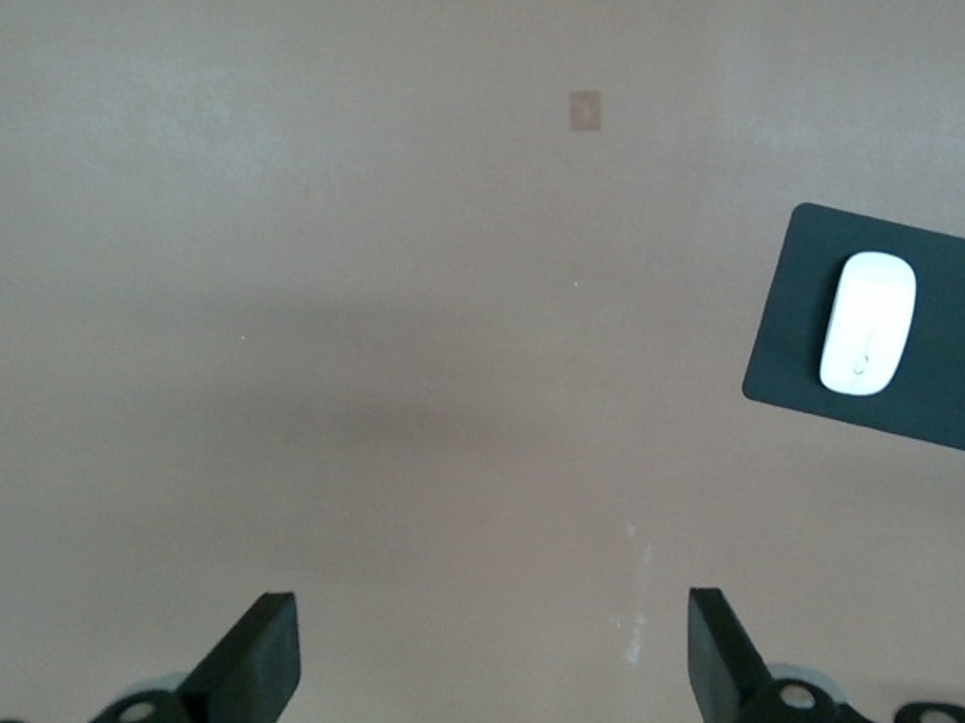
Could you tell me the side and height adjustment to line the gripper up with the mouse @ column 875, row 295?
A) left: 10.6 inches; up: 3.0 inches
B) left: 10.6 inches; down: 3.0 inches
C) right: 10.6 inches; up: 3.0 inches
D) right: 10.6 inches; down: 3.0 inches
C) right: 10.6 inches; up: 3.0 inches
How far ahead of the fingertips is the mouse @ column 875, row 295, measured along the gripper's pointing direction?
A) 21.9 inches
B) 13.7 inches
C) 35.2 inches
B) 13.7 inches
